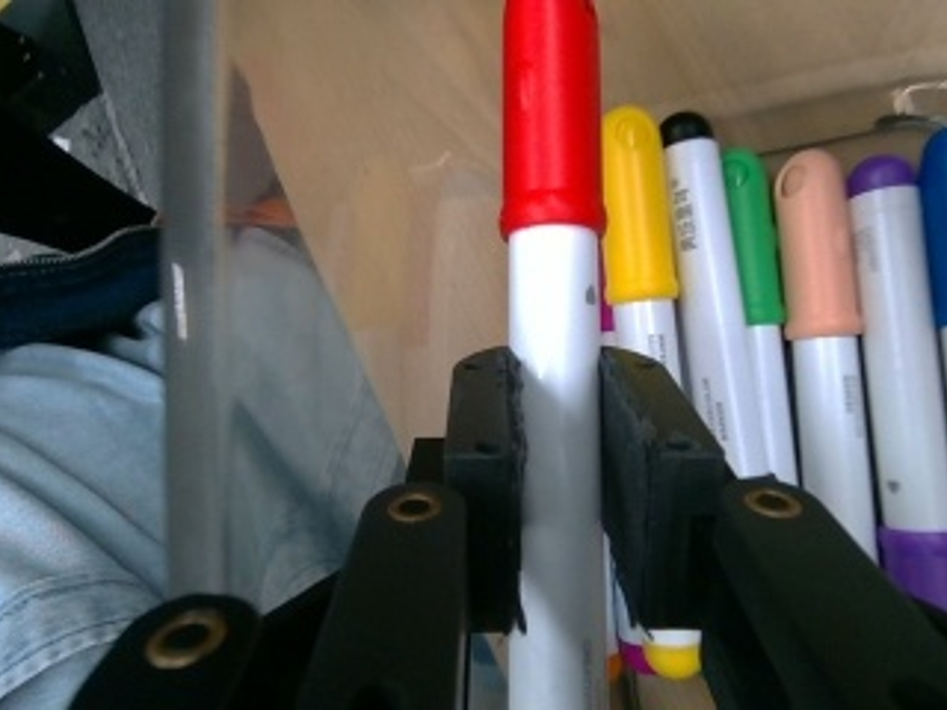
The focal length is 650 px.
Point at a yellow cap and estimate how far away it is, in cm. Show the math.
Location: (631, 161)
Edges: (625, 107), (643, 301)
Apparent size = √((643 − 625)² + (301 − 107)²) = 195 px
Real size ≈ 4.8 cm
Depth = focal length × real size / apparent size = 650 × 4.8 / 195 = 16.0 cm
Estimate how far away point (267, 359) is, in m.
0.269
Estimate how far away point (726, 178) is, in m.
0.162
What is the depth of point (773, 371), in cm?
15.7
